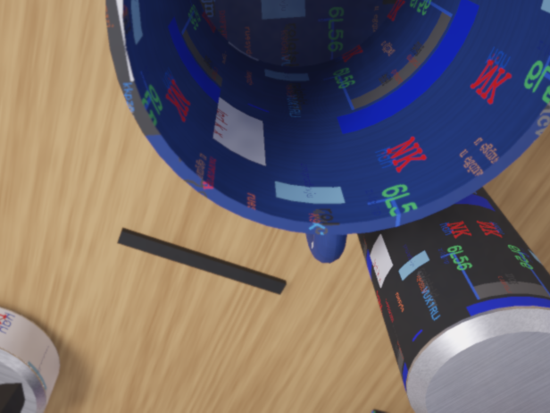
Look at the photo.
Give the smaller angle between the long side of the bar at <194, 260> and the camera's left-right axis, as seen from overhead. 24°
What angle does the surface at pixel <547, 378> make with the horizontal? 0°
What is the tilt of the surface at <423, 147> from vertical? 1°
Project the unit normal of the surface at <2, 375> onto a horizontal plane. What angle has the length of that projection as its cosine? 90°
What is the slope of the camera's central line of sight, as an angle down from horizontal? 58°
